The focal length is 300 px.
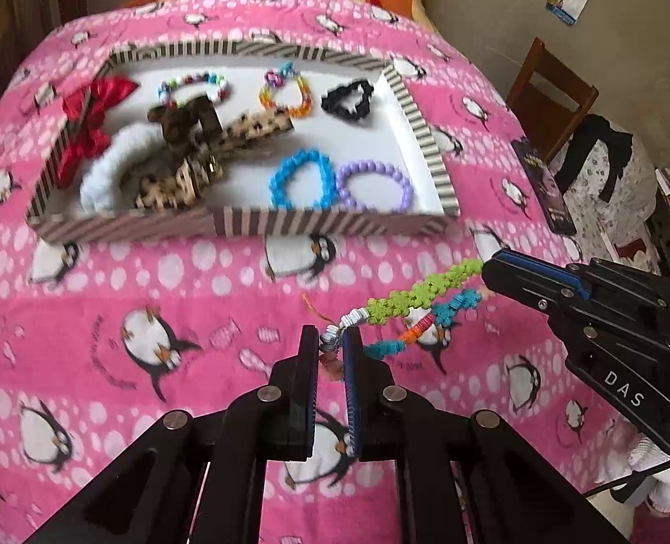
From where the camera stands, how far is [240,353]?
174mm

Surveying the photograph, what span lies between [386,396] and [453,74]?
19.15 inches

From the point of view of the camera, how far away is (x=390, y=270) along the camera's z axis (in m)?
0.228

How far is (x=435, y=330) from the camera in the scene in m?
0.219

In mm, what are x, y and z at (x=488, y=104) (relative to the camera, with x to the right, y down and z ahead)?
(242, -260, 379)

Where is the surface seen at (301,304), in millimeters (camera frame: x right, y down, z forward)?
(-22, 21, 198)

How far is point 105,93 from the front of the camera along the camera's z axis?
0.521 feet

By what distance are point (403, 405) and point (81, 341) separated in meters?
0.195

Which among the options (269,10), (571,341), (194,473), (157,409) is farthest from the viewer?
(269,10)

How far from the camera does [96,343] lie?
146 mm

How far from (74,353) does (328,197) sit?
0.711 ft

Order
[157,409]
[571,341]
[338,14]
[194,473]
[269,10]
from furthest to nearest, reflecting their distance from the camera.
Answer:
[338,14], [269,10], [157,409], [571,341], [194,473]

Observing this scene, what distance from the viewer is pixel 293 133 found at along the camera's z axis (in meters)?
0.253

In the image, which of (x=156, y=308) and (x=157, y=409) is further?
(x=156, y=308)

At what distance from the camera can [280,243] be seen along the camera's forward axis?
8.28 inches

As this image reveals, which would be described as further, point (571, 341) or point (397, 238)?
point (397, 238)

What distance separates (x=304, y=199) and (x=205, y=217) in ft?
0.271

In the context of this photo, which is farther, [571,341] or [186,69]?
[186,69]

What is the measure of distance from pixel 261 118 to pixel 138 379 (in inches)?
8.05

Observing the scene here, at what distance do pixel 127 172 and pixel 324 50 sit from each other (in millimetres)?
251

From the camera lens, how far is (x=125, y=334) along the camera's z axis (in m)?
0.156

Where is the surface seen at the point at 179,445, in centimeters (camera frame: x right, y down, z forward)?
(-3.8, 4.3, 5.9)

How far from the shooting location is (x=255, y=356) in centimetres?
17.6
